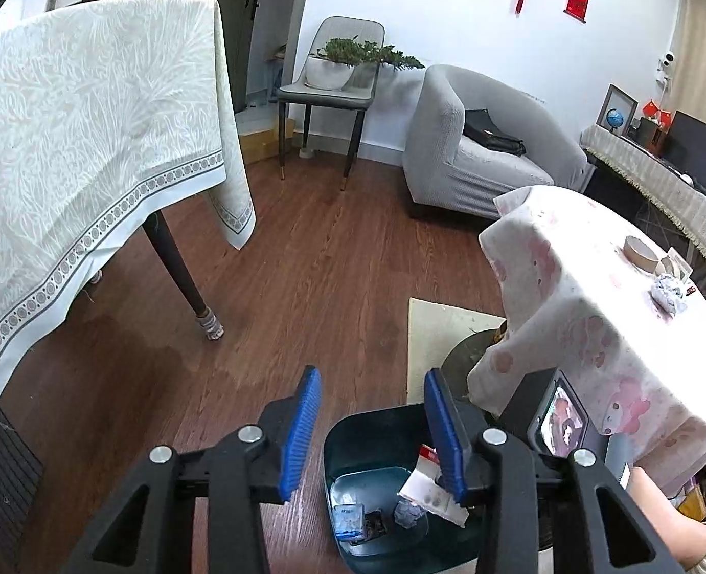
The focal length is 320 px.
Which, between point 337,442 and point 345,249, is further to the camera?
point 345,249

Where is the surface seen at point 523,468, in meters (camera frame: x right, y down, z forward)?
(0.041, 0.044, 0.059)

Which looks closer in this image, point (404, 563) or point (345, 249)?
point (404, 563)

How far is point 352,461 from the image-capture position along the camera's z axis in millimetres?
520

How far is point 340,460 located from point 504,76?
6.017ft

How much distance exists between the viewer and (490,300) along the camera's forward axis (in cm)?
98.9

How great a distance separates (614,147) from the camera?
1.087m

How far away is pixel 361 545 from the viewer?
43.3 cm

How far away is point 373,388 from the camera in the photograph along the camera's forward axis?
711mm

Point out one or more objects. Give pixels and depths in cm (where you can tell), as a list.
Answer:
- crumpled foil ball [408,512]: 47.7 cm
- pale cloth [68,161]
- blue wrapper [349,518]: 45.8 cm
- crumpled wrapper [670,292]
- bin [344,443]
- package [429,486]: 28.5 cm

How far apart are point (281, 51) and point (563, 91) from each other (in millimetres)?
2525

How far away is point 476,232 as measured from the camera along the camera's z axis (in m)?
1.305

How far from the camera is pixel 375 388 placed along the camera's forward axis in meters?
0.712

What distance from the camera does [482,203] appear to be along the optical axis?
1160 millimetres

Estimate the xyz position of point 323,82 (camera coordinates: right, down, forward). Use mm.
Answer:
(-141, -897, 1170)

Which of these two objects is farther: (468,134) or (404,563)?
(468,134)

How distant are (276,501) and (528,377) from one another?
19.8cm

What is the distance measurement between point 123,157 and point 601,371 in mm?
526
